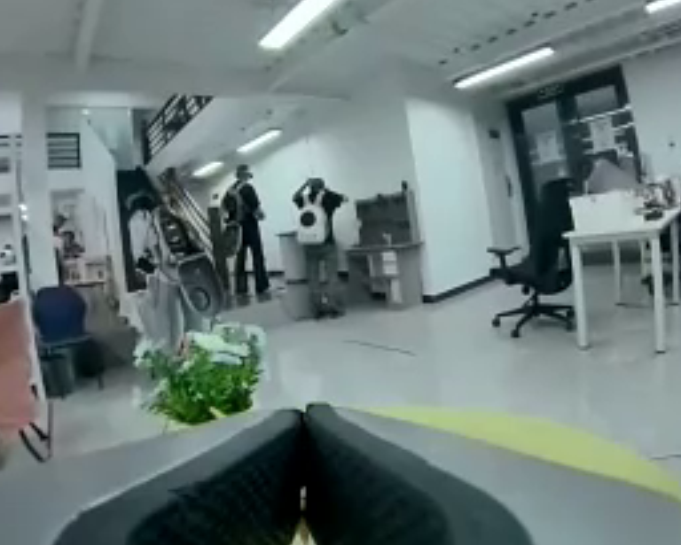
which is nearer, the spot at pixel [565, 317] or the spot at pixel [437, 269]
The spot at pixel [565, 317].
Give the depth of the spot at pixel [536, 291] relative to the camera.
About 3.06 metres.
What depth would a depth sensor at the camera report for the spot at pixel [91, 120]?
About 4.50 metres.
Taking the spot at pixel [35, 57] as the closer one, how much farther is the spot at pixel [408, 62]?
About 1.79 metres.
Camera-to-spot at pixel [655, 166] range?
About 4.26 metres.
